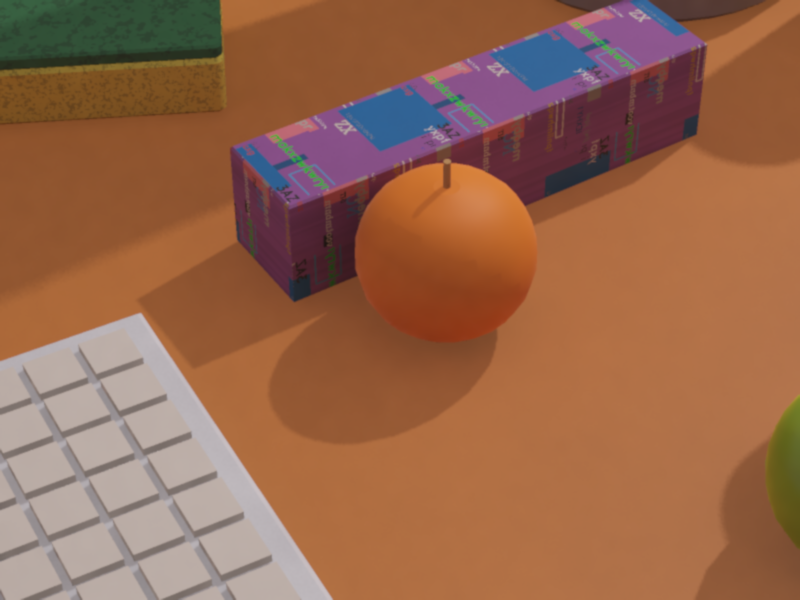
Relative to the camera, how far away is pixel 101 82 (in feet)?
2.414

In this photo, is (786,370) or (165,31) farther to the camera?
(165,31)

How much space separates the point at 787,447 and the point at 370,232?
155 mm

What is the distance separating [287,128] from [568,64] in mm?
107

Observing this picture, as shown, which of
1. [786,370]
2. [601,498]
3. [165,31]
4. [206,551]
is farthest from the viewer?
[165,31]

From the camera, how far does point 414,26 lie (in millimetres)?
796

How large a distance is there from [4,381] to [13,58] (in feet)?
0.530

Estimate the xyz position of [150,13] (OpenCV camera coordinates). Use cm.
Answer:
(-9.6, -11.0, 74.7)

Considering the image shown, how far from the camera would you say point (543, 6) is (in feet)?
2.647

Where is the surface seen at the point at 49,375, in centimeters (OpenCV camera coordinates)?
(-11.1, 2.4, 61.6)

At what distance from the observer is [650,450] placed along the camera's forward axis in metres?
0.614

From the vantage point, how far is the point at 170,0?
2.473 feet

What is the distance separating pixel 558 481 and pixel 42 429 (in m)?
0.160

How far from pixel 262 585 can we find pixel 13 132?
0.865 ft

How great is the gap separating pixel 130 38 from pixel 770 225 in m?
0.248

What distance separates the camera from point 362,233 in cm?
63.3

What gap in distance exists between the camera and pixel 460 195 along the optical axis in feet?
2.042

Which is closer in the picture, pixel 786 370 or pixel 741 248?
pixel 786 370

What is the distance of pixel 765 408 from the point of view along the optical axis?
628mm

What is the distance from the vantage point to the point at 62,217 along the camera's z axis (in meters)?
0.703

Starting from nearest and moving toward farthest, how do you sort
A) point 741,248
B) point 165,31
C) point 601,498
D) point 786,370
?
point 601,498 < point 786,370 < point 741,248 < point 165,31

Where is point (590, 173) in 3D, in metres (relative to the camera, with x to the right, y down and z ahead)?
(0.070, -0.047, 0.716)

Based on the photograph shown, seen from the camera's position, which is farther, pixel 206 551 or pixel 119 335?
pixel 119 335
